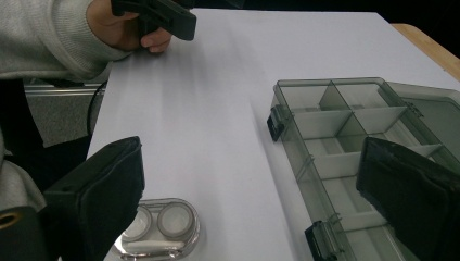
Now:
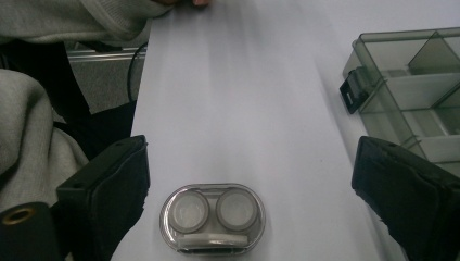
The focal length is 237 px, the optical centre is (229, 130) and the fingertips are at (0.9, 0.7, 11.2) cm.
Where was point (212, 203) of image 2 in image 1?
[155, 216]
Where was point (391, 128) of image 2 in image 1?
[298, 152]
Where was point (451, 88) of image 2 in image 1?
[342, 121]
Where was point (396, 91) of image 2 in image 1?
[305, 124]
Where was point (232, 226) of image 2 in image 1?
[170, 234]
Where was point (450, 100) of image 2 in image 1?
[345, 130]
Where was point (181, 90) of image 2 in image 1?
[135, 122]
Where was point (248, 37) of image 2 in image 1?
[197, 79]
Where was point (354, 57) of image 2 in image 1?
[274, 97]
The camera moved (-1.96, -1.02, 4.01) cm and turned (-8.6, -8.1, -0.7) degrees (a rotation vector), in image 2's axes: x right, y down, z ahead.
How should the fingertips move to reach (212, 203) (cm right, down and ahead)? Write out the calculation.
In image 1: (155, 216)
Lens distortion: small
Without the rotation = (155, 216) rotated by (8.6, 8.1, 0.7) degrees = (192, 175)
Parallax in y = 175 - 203 = -28 px
Pixels from centre = 175 - 130 = 45 px
Depth = (focal length × move down - pixels from centre × move ahead) / parallax = (237 × (-1.02) - 45 × 4.01) / (-28) = (-241.74 - 180.45) / (-28) = -422.19 / (-28) = 15.1 cm
Right of the camera = (x - centre x) × depth / focal length = (212 - 229) × 15.1 / 237 = -1.1 cm
Down from the camera = (y - centre y) × depth / focal length = (203 - 130) × 15.1 / 237 = 4.7 cm
From the fingertips = (right, down, depth) - fingertips = (-1.1, 4.7, 15.1) - (0.9, 0.7, 11.2) = (-2.0, 4.0, 3.9) cm
If I closed now, would that point be between the fingertips? no
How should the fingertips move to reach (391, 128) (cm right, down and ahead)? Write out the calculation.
In image 1: (298, 152)
Lens distortion: small
Without the rotation = (298, 152) rotated by (8.6, 8.1, 0.7) degrees = (336, 118)
Parallax in x = 336 - 391 = -55 px
Pixels from centre = 336 - 229 = 107 px
Depth = (focal length × move right - pixels from centre × move ahead) / parallax = (237 × (-1.96) - 107 × 4.01) / (-55) = (-464.52 - 429.07) / (-55) = -893.59 / (-55) = 16.2 cm
Right of the camera = (x - centre x) × depth / focal length = (391 - 229) × 16.2 / 237 = 11.1 cm
Down from the camera = (y - centre y) × depth / focal length = (128 - 130) × 16.2 / 237 = -0.1 cm
From the fingertips = (right, down, depth) - fingertips = (11.1, -0.1, 16.2) - (0.9, 0.7, 11.2) = (10.2, -0.8, 5.0) cm
If I closed now, would that point be between the fingertips? no
